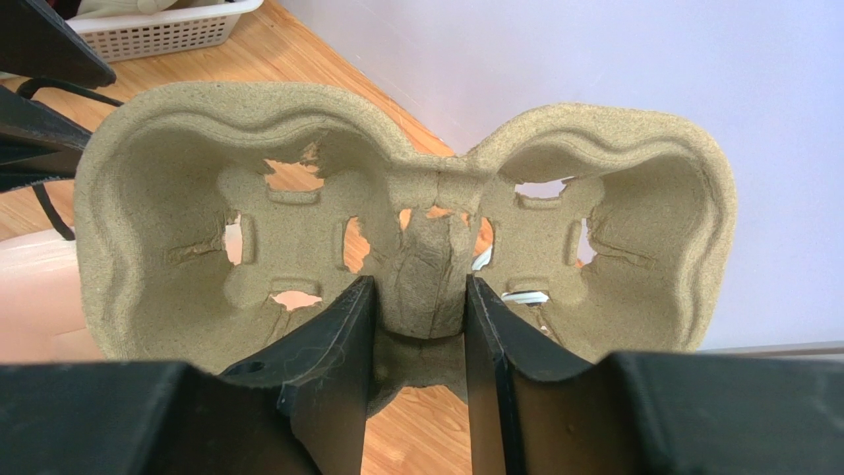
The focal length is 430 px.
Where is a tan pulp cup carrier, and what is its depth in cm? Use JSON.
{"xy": [297, 158], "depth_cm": 13.2}
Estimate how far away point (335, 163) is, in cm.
14.1
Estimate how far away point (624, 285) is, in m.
0.165
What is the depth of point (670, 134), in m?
0.127
